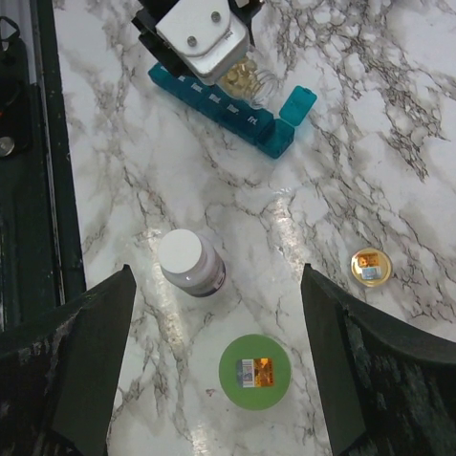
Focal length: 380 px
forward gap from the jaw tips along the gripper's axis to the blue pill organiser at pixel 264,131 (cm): 27
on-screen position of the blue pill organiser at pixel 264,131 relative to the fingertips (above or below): above
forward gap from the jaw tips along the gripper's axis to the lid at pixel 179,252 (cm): 11
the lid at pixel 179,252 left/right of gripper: left
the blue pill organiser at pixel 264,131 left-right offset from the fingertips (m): right 0.04
